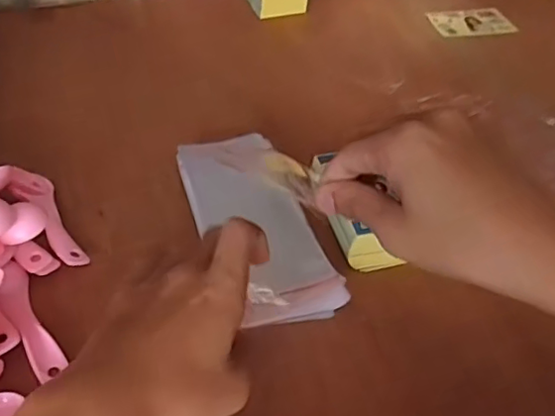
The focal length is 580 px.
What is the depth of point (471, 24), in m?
0.694
